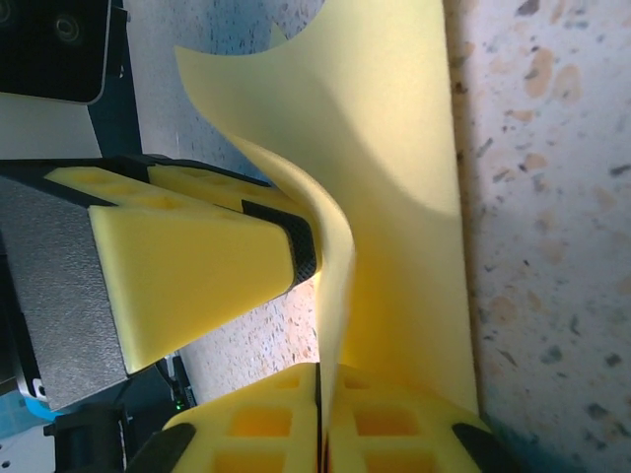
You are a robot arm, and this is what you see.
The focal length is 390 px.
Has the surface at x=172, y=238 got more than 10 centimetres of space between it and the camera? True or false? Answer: false
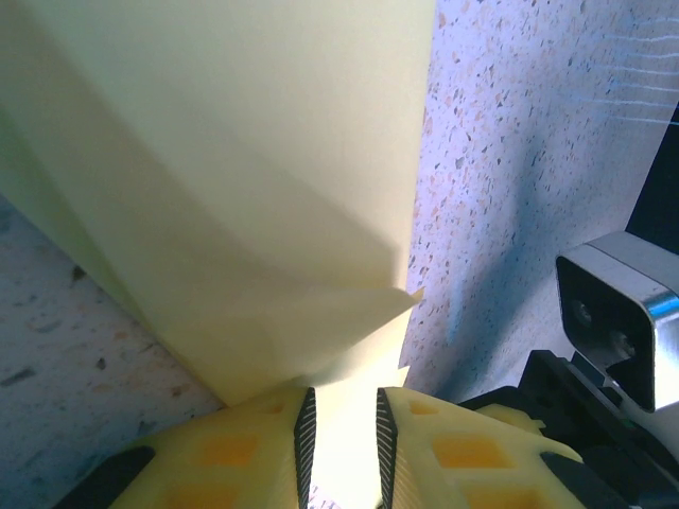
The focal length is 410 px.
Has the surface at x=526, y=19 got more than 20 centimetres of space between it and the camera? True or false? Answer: false
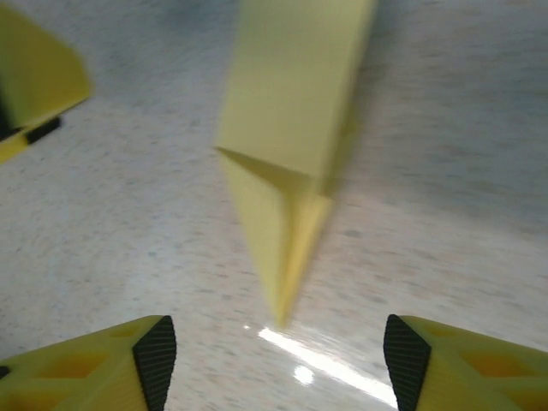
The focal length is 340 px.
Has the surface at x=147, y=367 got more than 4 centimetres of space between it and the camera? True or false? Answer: true
